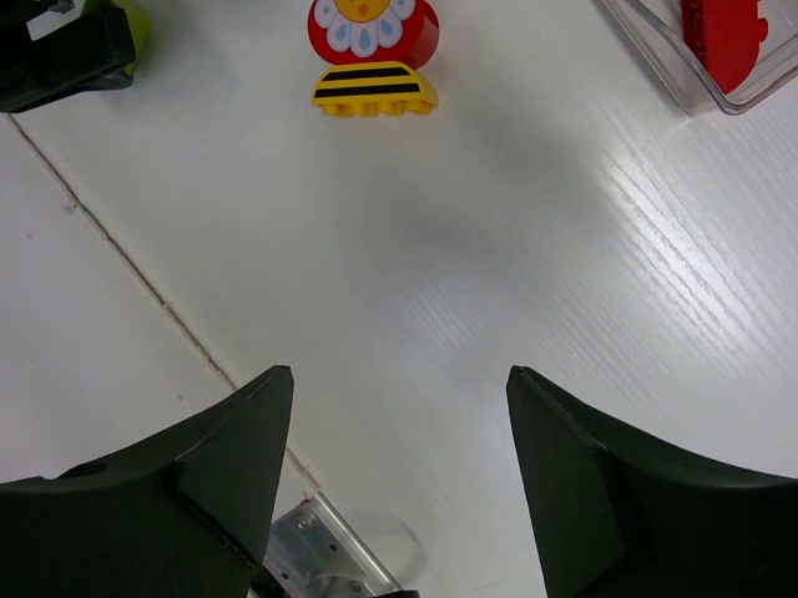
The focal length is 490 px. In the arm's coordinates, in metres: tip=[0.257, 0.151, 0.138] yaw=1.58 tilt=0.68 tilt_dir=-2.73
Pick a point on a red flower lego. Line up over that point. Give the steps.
Red flower lego: pixel (374, 28)
Where the gripper would land: (480, 281)
Offset right in the picture ≈ -0.051 m
Offset up in the picture ≈ 0.132 m
Picture right, in the arm's axes = (cos(yaw), sin(yaw)) = (cos(1.58), sin(1.58)) = (-0.009, 1.000)
Picture up, in the arm's axes = (-sin(yaw), cos(yaw)) = (-1.000, -0.009)
Move = offset right × picture right + offset up × picture up = -0.051 × (-0.009, 1.000) + 0.132 × (-1.000, -0.009) = (-0.132, -0.052) m
Target = tip + move = (0.257, 0.151) + (-0.132, -0.052) = (0.125, 0.099) m
Distance to move = √((-0.132)² + (-0.052)²) = 0.142 m
Lined up before the move (within 0.02 m)? 0.142 ≥ 0.02, so no
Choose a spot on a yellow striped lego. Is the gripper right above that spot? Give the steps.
Yellow striped lego: pixel (374, 86)
Where the gripper would land: (480, 281)
Offset right in the picture ≈ -0.052 m
Offset up in the picture ≈ 0.105 m
Picture right, in the arm's axes = (cos(yaw), sin(yaw)) = (cos(1.58), sin(1.58)) = (-0.009, 1.000)
Picture up, in the arm's axes = (-sin(yaw), cos(yaw)) = (-1.000, -0.009)
Move = offset right × picture right + offset up × picture up = -0.052 × (-0.009, 1.000) + 0.105 × (-1.000, -0.009) = (-0.105, -0.053) m
Target = tip + move = (0.257, 0.151) + (-0.105, -0.053) = (0.152, 0.098) m
Distance to move = √((-0.105)² + (-0.053)²) = 0.118 m
Lined up (within 0.02 m)? 0.118 ≥ 0.02, so no
